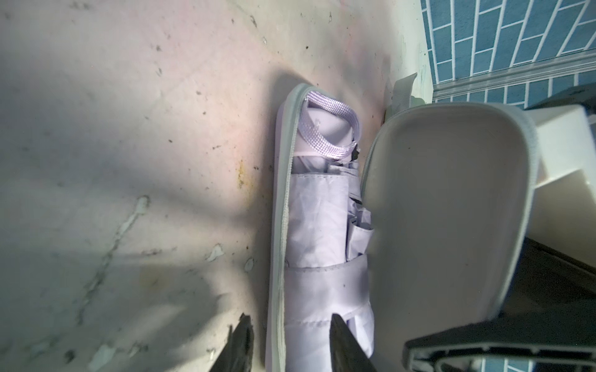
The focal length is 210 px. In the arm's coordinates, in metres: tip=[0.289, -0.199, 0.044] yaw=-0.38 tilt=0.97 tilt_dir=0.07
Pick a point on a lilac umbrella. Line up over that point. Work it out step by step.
Lilac umbrella: at (322, 225)
Where the gripper would land: (247, 295)
Gap right in the picture ≈ 0.029 m
Gap up in the picture ≈ 0.034 m
Picture right, in the arm's axes = (cos(yaw), sin(yaw)) = (cos(-0.38), sin(-0.38)) = (0.929, -0.371)
Picture up, in the arm's axes = (-sin(yaw), cos(yaw)) = (0.371, 0.929)
Move = gap right · picture right + gap up · picture up = 0.029 · (0.929, -0.371) + 0.034 · (0.371, 0.929) = (0.040, 0.021) m
Target = tip + move = (0.289, -0.199) + (0.040, 0.021) = (0.329, -0.178) m
Distance to move = √(0.040² + 0.021²) = 0.045 m
Already lined up (within 0.02 m)? 0.045 ≥ 0.02, so no
